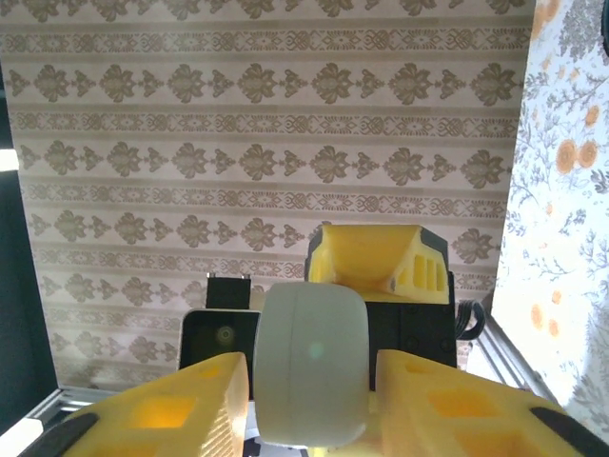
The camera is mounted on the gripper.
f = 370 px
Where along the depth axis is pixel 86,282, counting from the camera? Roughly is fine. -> 32 inches
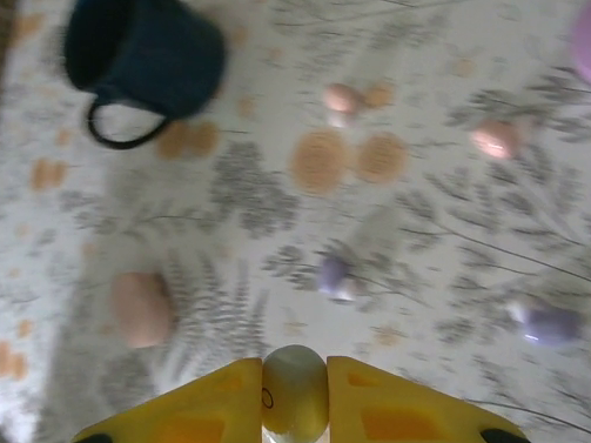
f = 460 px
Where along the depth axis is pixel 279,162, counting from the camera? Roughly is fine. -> 12 inches
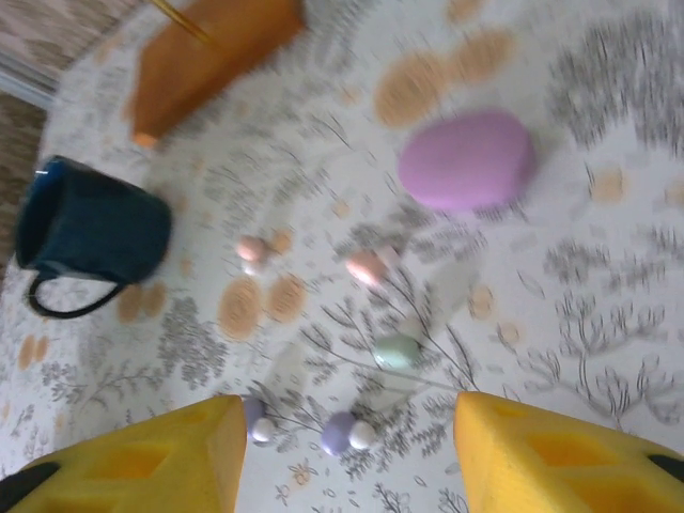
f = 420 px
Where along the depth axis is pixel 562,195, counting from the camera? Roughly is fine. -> 7 inches
